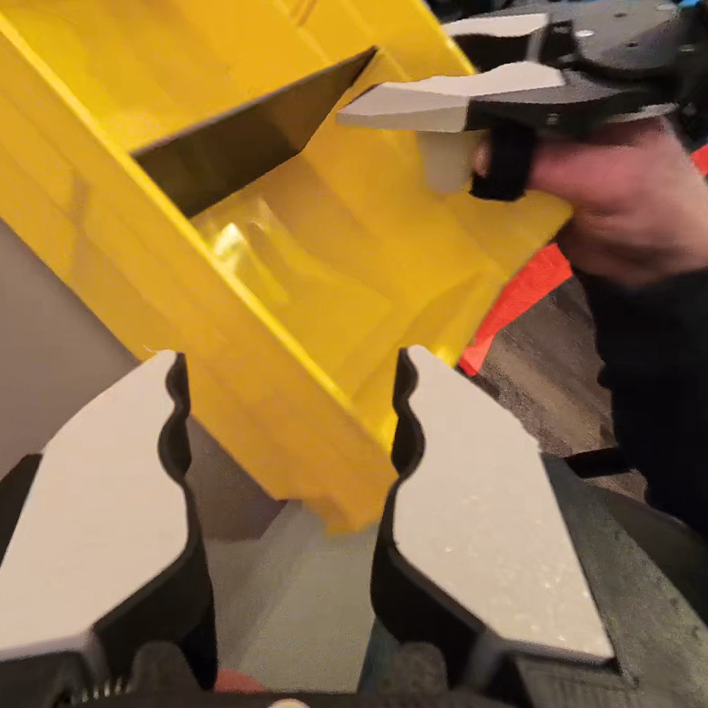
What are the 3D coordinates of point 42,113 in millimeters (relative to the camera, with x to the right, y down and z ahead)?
(-87, -67, 132)

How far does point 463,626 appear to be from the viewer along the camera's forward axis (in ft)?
0.206

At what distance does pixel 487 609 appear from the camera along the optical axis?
0.065 m

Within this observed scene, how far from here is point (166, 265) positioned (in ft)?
0.478

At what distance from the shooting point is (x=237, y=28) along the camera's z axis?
304mm

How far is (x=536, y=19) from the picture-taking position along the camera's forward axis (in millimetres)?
281

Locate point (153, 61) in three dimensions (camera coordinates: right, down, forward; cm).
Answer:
(-11.8, -16.7, 28.3)

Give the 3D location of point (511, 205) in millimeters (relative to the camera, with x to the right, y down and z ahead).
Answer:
(83, -80, 292)

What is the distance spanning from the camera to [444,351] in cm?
23.7

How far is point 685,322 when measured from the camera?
0.298 metres

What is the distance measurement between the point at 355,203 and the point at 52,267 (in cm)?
19.5

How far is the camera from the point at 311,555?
22.6 cm

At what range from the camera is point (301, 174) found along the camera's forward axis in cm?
32.2

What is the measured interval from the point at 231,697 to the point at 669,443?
1.188 feet
